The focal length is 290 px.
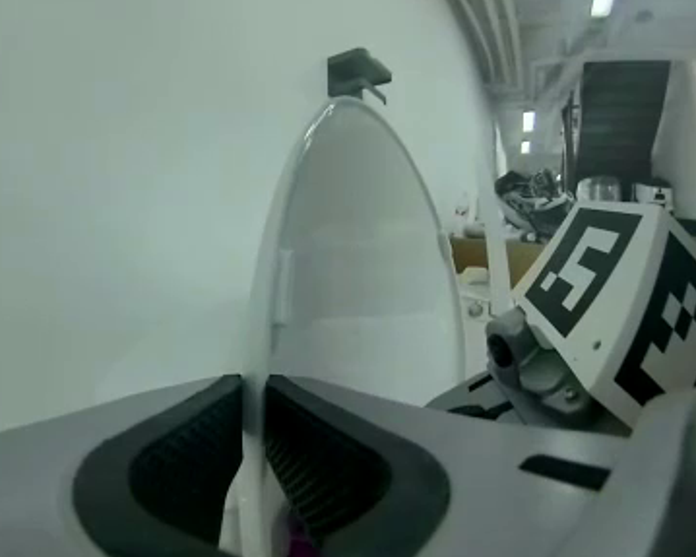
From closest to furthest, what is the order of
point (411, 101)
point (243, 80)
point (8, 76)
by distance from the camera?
point (8, 76), point (243, 80), point (411, 101)

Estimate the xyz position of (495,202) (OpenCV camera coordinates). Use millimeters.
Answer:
(497, -234, 969)

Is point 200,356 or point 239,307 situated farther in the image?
point 239,307

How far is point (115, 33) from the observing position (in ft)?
0.697

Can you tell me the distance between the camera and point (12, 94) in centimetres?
13.4

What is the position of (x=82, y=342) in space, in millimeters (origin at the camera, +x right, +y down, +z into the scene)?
(-310, 92, 260)

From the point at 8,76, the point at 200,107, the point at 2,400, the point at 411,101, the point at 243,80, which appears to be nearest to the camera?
the point at 8,76

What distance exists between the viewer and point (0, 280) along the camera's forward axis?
0.553 feet

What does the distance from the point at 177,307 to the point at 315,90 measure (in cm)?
53.0

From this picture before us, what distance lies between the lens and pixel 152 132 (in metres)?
0.293

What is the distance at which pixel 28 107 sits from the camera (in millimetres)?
154

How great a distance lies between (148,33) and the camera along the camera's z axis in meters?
0.250

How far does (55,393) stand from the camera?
0.769 feet

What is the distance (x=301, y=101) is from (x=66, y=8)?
0.450 meters

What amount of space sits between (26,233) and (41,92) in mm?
167

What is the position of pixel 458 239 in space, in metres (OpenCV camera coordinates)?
(0.493, -0.162, 1.334)

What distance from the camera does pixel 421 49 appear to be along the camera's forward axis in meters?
1.166

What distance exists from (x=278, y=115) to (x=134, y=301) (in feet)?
1.355

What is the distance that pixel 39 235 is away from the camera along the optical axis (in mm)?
200

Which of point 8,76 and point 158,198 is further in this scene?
point 158,198

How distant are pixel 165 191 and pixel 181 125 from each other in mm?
102

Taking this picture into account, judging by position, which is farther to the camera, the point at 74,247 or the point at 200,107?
the point at 200,107

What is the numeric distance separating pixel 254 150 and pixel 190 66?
17.4 centimetres
